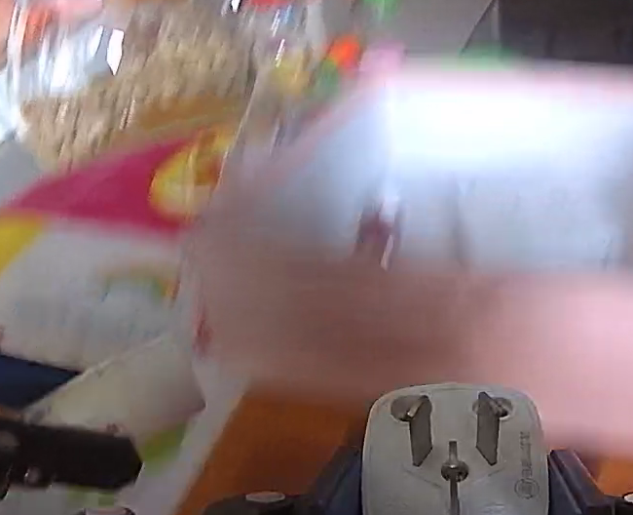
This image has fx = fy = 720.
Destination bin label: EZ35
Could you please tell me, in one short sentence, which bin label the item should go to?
The item should go to the bin labelled EZ35.
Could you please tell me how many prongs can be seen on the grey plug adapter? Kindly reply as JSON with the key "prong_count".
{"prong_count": 3}
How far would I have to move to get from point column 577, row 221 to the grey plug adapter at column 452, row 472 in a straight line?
228 millimetres
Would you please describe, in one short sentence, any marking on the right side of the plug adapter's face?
There is small raised lettering running vertically, with a round symbol below it.
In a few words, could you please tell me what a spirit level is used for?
Checking whether a surface is level
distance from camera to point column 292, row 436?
270 millimetres
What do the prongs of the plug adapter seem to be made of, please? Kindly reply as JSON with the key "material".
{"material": "metal"}
